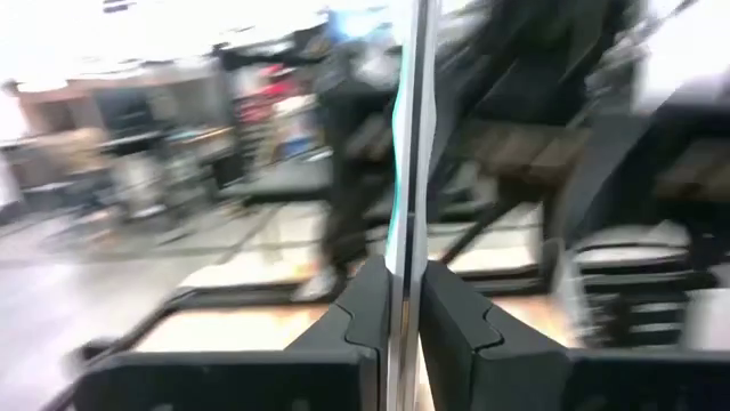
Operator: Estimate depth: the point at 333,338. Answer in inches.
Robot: Its depth is about 2.4 inches.
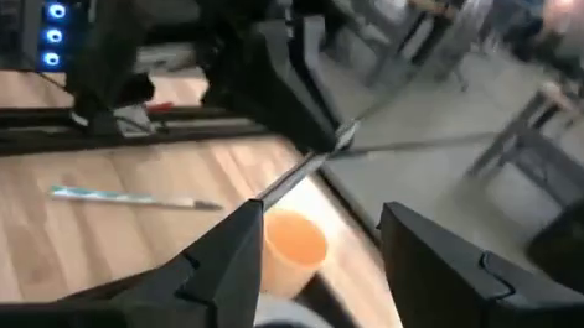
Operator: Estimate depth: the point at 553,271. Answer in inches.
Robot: Its depth is about 96.9 inches.
